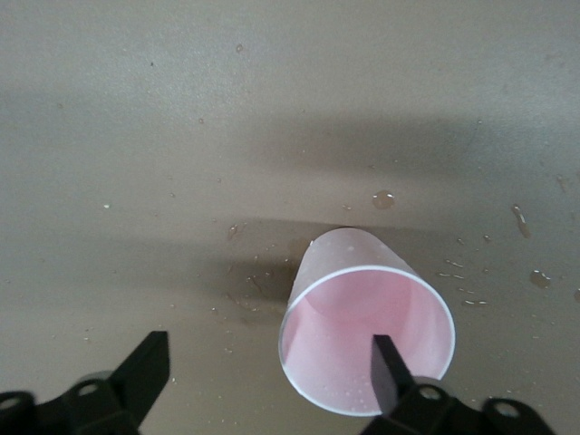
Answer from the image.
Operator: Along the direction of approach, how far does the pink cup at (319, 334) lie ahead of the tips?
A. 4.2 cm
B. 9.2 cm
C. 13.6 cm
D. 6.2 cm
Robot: A.
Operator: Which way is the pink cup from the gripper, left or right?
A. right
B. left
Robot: A.
